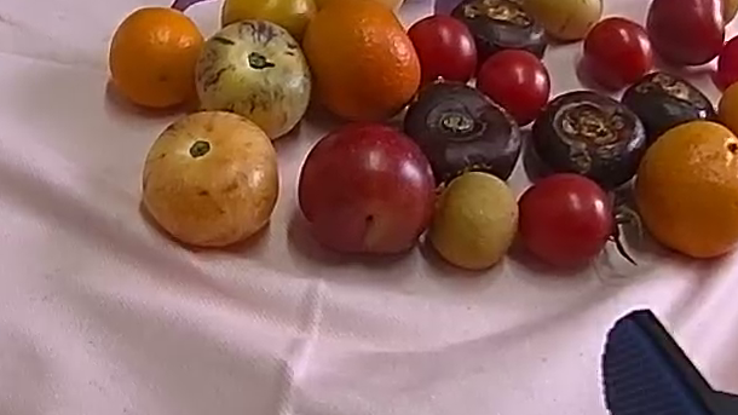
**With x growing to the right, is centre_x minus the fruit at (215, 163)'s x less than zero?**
no

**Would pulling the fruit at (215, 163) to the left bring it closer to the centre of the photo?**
no

